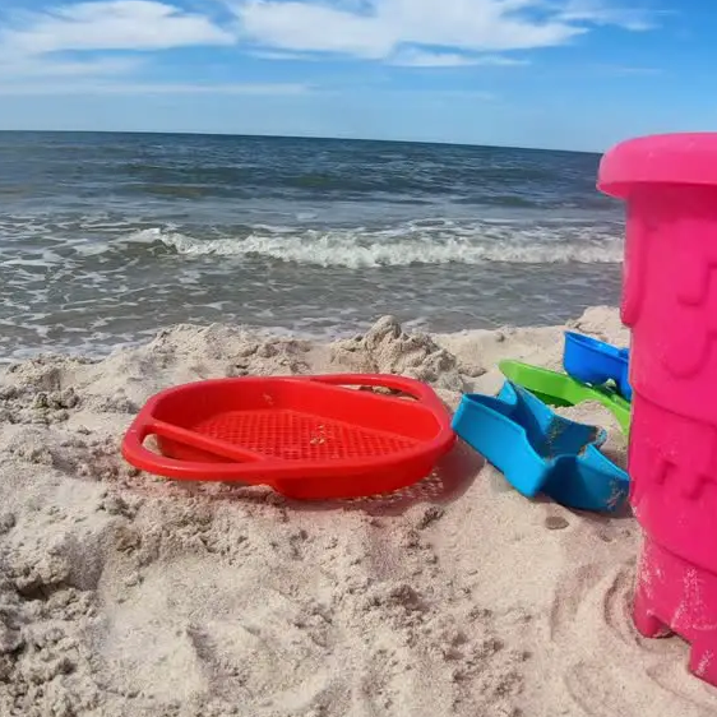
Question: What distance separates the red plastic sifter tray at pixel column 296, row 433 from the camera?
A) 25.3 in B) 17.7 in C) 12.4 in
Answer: A

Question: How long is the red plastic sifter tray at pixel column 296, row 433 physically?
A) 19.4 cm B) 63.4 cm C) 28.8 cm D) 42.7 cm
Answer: A

